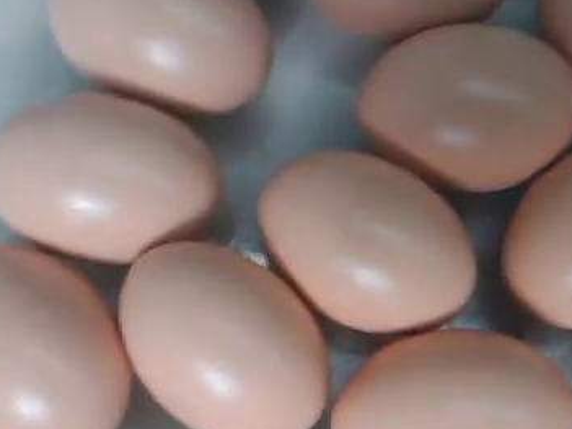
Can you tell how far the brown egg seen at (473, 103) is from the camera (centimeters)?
19.3 centimeters.
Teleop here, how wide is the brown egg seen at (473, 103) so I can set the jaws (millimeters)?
49 millimeters.
